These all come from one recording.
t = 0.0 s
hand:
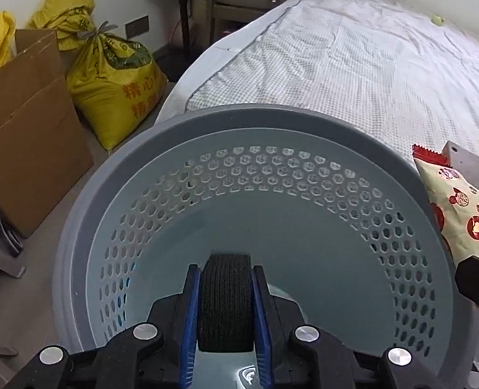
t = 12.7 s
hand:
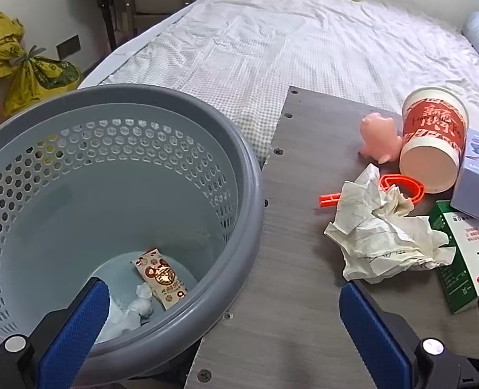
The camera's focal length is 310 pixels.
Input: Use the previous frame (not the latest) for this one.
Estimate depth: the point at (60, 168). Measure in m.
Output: Somewhere near 0.899 m.
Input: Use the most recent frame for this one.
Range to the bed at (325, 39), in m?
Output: 0.700 m or so.
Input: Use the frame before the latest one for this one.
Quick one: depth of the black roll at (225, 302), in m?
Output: About 0.104 m from the camera.
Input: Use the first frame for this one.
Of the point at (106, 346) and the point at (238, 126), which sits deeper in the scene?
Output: I think the point at (238, 126).
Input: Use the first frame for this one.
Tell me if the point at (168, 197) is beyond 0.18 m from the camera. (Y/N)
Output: Y
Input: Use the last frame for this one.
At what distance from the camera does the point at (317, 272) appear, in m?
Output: Roughly 0.187 m.
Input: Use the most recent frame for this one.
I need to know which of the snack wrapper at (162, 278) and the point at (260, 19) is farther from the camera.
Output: The point at (260, 19) is farther.
